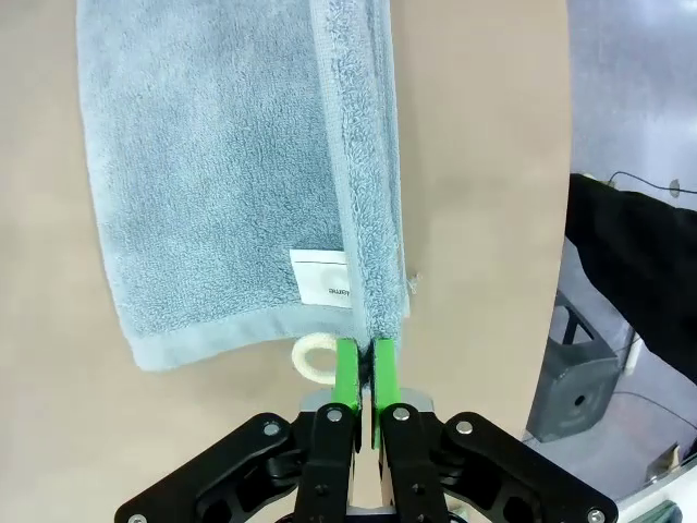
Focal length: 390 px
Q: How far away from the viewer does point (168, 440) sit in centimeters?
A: 22.6cm or so.
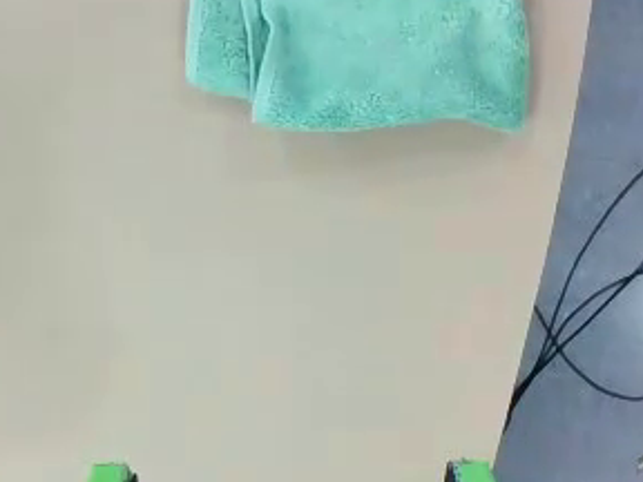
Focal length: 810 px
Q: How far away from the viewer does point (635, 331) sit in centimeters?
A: 134.4cm or so.
